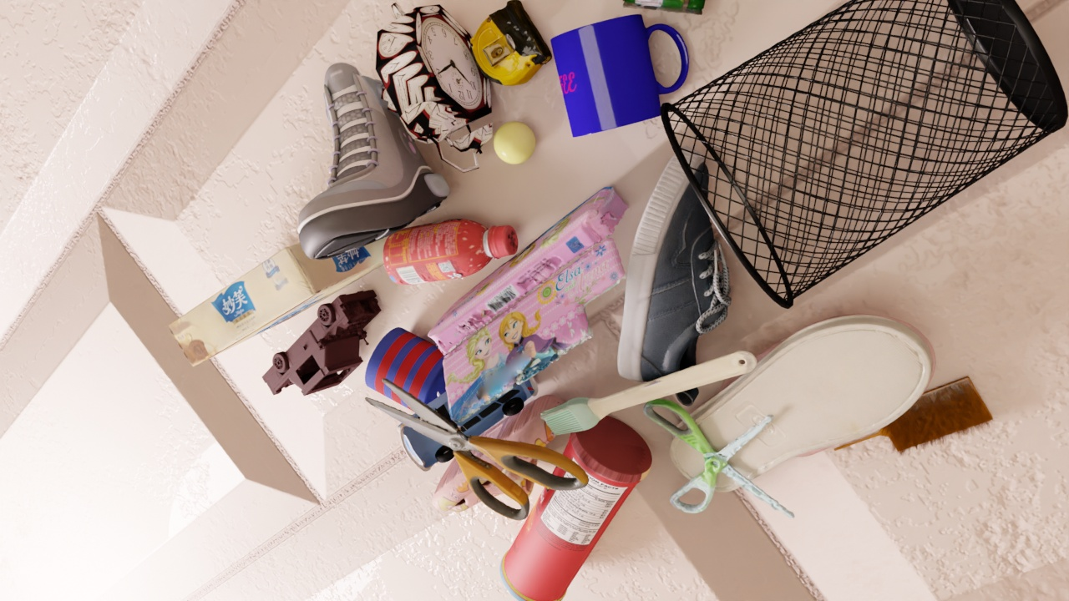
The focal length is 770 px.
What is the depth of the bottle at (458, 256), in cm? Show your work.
Edge pixels: (382, 259), (517, 240)
Real size across the view ~ 13.9 cm
Apparent size = sqrt((517 - 382)**2 + (259 - 240)**2) = 136 px
Distance from the camera = focal length * real size / apparent size = 770 * 13.9 / 136 = 78.7 cm
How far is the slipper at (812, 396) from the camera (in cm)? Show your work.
Edge pixels: (730, 462), (921, 334)
Real size across the view ~ 20.7 cm
Apparent size = sqrt((921 - 730)**2 + (462 - 334)**2) = 230 px
Distance from the camera = focal length * real size / apparent size = 770 * 20.7 / 230 = 69.3 cm
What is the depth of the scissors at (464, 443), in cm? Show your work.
Edge pixels: (368, 399), (581, 488)
Real size across the view ~ 21.9 cm
Apparent size = sqrt((581 - 368)**2 + (488 - 399)**2) = 231 px
Distance from the camera = focal length * real size / apparent size = 770 * 21.9 / 231 = 73.0 cm
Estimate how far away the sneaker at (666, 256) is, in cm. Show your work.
Edge pixels: (674, 157), (650, 380)
Real size across the view ~ 19.9 cm
Apparent size = sqrt((674 - 650)**2 + (380 - 157)**2) = 224 px
Distance from the camera = focal length * real size / apparent size = 770 * 19.9 / 224 = 68.4 cm
